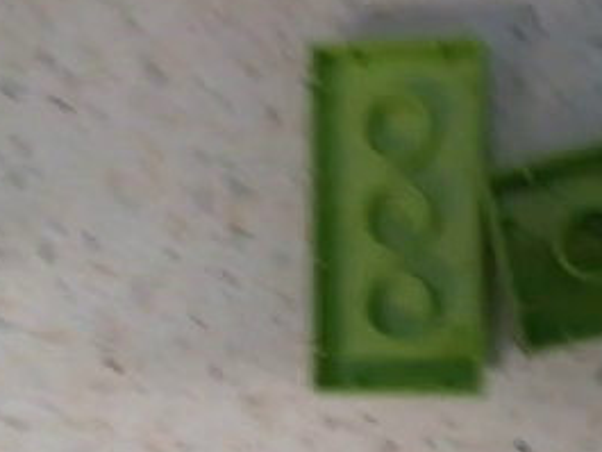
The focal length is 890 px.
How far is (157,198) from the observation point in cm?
18.7

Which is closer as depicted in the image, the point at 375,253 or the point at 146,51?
the point at 375,253

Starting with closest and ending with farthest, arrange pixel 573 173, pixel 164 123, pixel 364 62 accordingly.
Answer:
pixel 573 173 < pixel 364 62 < pixel 164 123

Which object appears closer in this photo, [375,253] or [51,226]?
[375,253]

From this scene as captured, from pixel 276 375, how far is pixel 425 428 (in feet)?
0.103

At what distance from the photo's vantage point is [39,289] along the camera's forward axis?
194 mm

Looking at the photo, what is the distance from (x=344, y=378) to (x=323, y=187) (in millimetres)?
35

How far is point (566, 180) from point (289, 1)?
0.069 metres

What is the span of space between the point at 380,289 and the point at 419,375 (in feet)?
0.056

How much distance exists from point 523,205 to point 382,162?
0.092 ft

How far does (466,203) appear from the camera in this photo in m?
0.157

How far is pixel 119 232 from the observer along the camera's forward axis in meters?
0.189

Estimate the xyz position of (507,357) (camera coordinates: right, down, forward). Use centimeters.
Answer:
(3.9, 2.5, 16.4)

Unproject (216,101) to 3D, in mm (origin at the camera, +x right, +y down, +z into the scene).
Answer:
(-16, -25, 184)

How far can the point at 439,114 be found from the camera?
0.160 m

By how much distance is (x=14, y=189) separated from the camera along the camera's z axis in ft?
0.644

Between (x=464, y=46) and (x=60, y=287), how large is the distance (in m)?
0.096

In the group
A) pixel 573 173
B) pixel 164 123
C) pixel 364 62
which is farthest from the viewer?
pixel 164 123

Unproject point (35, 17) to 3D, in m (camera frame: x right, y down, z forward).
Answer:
(-0.054, -0.043, 0.197)

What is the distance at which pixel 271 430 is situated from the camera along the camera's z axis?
177 millimetres

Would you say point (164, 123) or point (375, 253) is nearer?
point (375, 253)

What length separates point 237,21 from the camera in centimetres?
18.3

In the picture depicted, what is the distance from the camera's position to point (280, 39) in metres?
0.181
